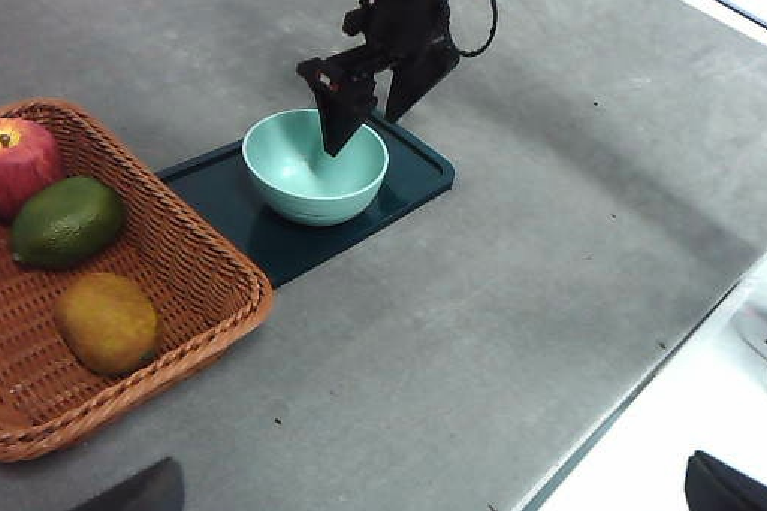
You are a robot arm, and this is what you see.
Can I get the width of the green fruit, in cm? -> About 5.5 cm.
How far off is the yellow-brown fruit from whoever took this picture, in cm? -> About 42.9 cm.
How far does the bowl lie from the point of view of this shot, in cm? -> About 62.6 cm.
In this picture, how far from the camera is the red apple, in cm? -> About 48.0 cm.
